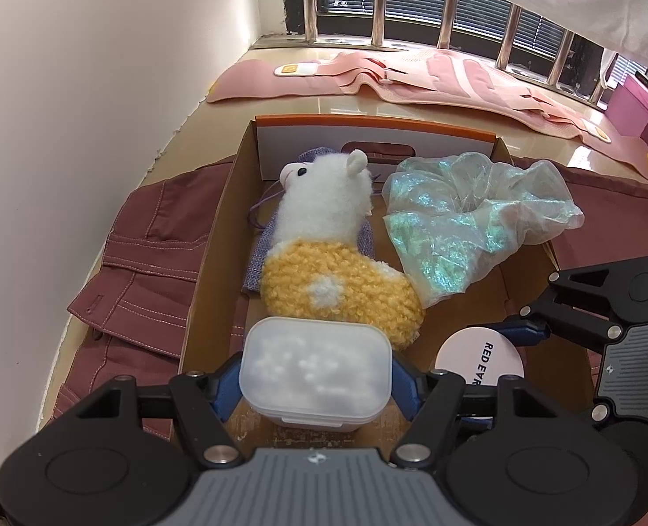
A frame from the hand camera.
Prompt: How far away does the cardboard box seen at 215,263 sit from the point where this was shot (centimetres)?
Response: The photo places the cardboard box seen at 215,263 at a depth of 19.3 cm.

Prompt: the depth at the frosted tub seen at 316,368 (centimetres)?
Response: The frosted tub seen at 316,368 sits 12.5 cm from the camera.

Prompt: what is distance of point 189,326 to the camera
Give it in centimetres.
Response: Point 189,326 is at a depth of 15.4 cm.

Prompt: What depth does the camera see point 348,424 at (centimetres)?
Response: As far as I can tell, point 348,424 is 11.9 cm from the camera.

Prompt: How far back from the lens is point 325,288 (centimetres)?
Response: The scene depth at point 325,288 is 18.2 cm.

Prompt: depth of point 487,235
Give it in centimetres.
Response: In camera coordinates, point 487,235 has a depth of 18.1 cm.

